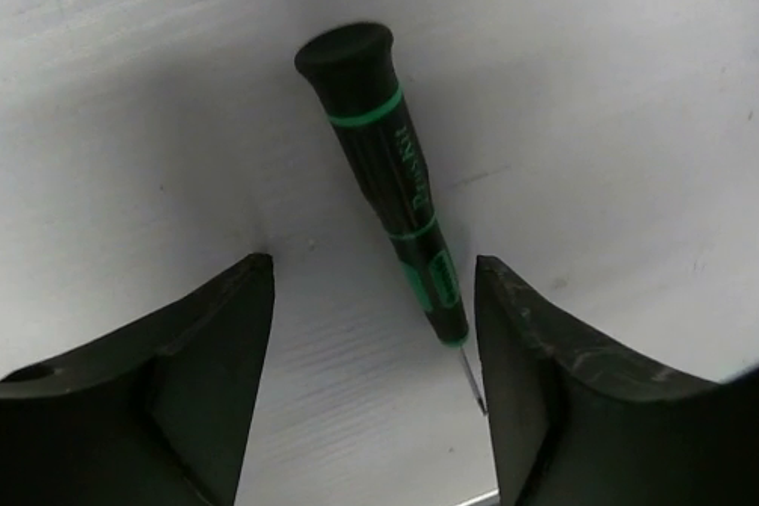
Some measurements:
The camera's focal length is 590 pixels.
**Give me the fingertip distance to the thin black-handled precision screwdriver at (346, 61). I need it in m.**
About 0.057 meters straight-line.

